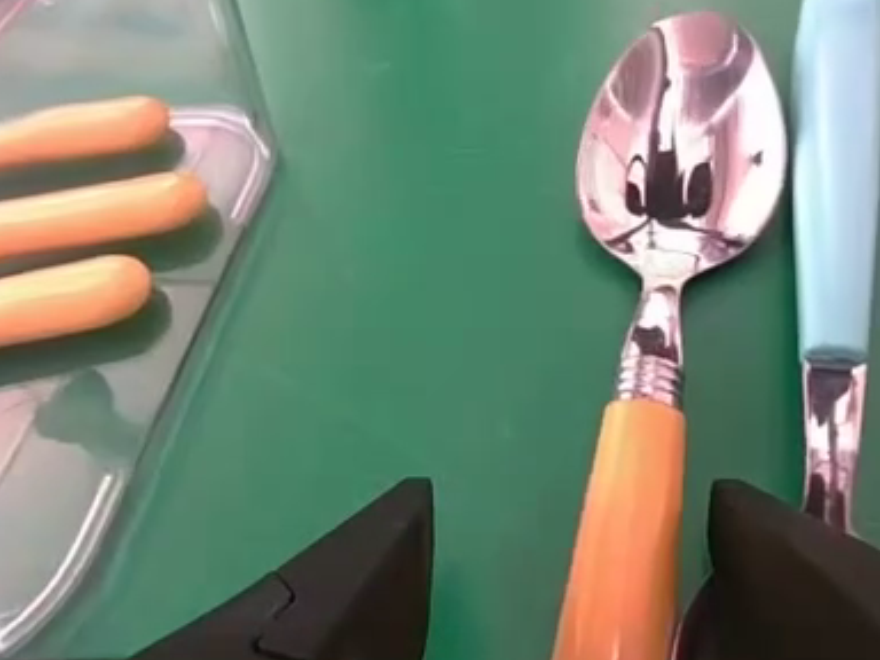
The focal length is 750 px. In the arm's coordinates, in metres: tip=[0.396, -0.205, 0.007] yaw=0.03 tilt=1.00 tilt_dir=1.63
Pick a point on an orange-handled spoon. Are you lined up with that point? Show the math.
Orange-handled spoon: at (649, 374)
Going straight down, the gripper lands at: (574, 510)
Gap right in the image ≈ 0.013 m
Gap up in the image ≈ 0.023 m
Image right, in the arm's axes = (cos(yaw), sin(yaw)) = (cos(0.03), sin(0.03)) = (1.000, 0.030)
Image up, in the arm's axes = (-sin(yaw), cos(yaw)) = (-0.030, 1.000)
Move = gap right × image right + gap up × image up = 0.013 × (1.000, 0.030) + 0.023 × (-0.030, 1.000) = (0.012, 0.023) m
Goal = tip + move = (0.396, -0.205) + (0.012, 0.023) = (0.408, -0.182) m
Distance to move = √(0.012² + 0.023²) = 0.026 m
Lined up (within 0.02 m)? 0.026 ≥ 0.02, so no
